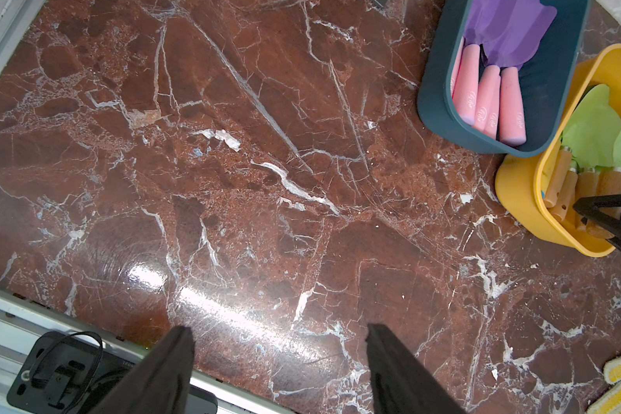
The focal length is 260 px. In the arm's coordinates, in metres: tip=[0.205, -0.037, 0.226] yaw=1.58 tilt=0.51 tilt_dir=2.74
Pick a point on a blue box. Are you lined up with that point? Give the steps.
Blue box: at (433, 79)
Spot straight below the gripper: (237, 236)
Gap right in the picture ≈ 0.232 m
Gap up in the picture ≈ 0.176 m
Picture right, in the arm's axes = (cos(yaw), sin(yaw)) = (cos(1.58), sin(1.58)) = (-0.009, 1.000)
Picture up, in the arm's axes = (-sin(yaw), cos(yaw)) = (-1.000, -0.009)
Move = gap right * picture right + gap up * picture up = 0.232 * (-0.009, 1.000) + 0.176 * (-1.000, -0.009) = (-0.178, 0.230) m
Goal = tip + move = (0.205, -0.037) + (-0.178, 0.230) = (0.027, 0.193) m
Length of the move = sqrt((-0.178)^2 + 0.230^2) = 0.291 m
Lined up (within 0.02 m)? 0.291 >= 0.02, so no
